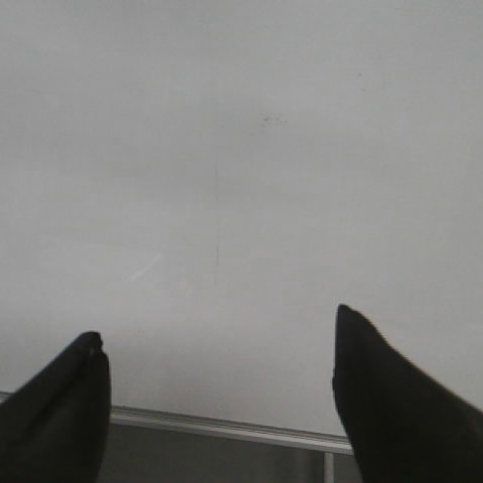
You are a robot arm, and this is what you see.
Question: How much space is there between your fingertips and the board seen at <199, 101>? Measure in inches. No need to be exact. Reply in plain English.
Answer: Estimated at 8 inches.

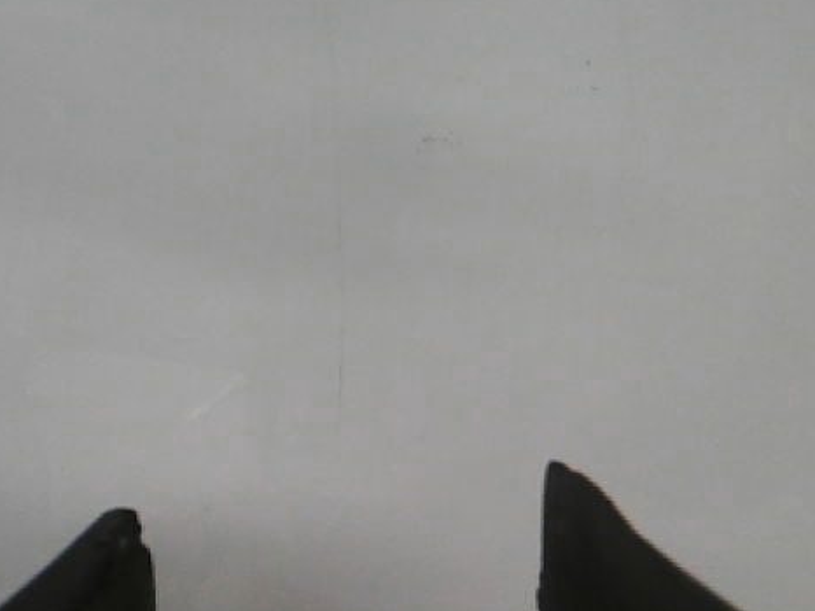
Question: How much space is there between your fingertips and the board seen at <343, 195>? Measure in inches. No need to be exact. Reply in plain English.
Answer: Estimated at 8 inches.

